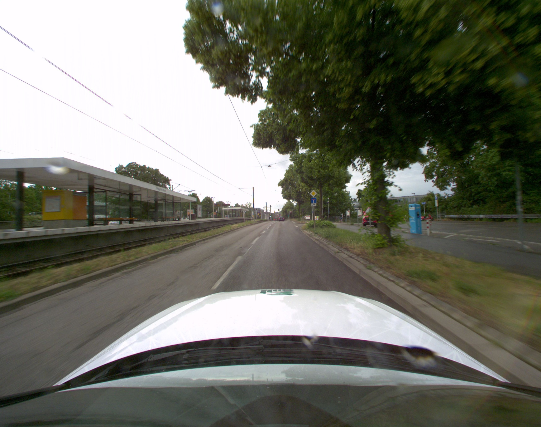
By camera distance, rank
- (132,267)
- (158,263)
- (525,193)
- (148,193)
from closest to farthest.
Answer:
(132,267) < (158,263) < (148,193) < (525,193)

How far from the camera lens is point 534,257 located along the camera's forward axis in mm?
5444

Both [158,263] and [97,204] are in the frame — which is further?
[97,204]

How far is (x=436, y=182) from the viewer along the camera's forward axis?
82.8ft

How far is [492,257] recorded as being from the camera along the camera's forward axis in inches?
226

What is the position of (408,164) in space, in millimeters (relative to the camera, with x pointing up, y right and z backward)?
(2264, 6428, -9675)

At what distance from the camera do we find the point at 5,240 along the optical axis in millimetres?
6701

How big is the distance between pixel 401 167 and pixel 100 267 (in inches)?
485

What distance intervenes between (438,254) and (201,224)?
2491cm

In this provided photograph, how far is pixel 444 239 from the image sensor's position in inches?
349

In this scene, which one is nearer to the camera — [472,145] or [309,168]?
[472,145]

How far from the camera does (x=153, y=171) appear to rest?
5169cm

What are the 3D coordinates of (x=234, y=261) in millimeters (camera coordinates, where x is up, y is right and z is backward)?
(-1583, -1299, -6623)

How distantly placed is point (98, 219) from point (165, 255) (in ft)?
28.1

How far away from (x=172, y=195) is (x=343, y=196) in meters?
48.7

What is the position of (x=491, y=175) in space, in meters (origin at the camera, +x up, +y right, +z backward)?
(3.49, 20.55, -19.18)

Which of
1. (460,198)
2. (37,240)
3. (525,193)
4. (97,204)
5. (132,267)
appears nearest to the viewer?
(132,267)

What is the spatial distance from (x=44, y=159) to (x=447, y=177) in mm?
34862

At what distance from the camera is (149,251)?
26.0 feet

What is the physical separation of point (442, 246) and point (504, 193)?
20.7 metres

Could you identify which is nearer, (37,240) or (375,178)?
(375,178)

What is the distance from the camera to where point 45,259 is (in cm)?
718

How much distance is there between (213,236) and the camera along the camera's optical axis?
46.0 feet
